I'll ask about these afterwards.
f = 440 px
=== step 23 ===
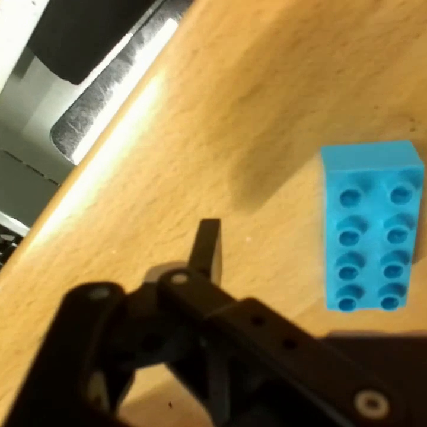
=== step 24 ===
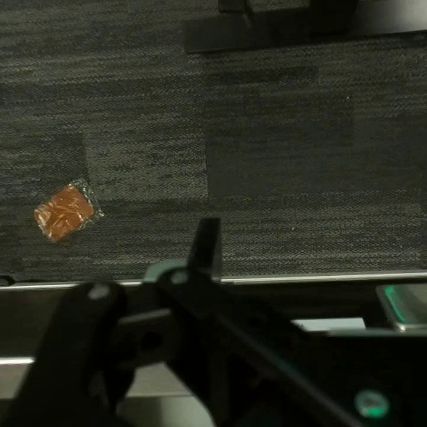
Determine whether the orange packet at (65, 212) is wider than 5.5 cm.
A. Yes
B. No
A
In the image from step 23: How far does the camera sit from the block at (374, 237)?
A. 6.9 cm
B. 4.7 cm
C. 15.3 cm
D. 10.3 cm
C
